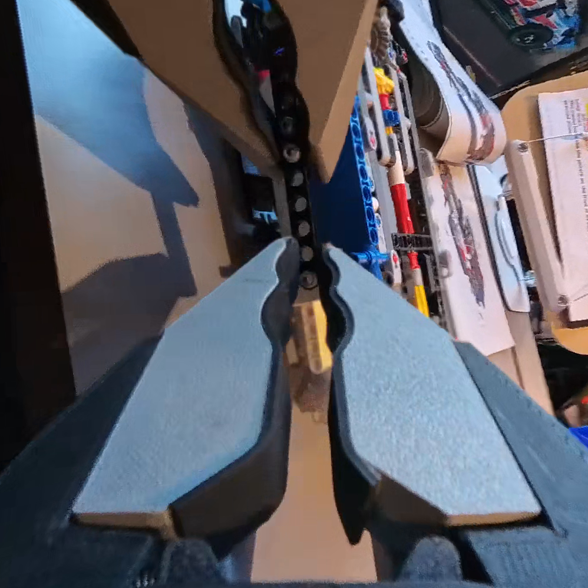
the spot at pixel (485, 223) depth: 25.5 inches
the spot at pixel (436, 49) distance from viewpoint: 18.8 inches
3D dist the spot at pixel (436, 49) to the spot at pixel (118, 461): 20.4 inches
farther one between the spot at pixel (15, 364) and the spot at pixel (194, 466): the spot at pixel (15, 364)
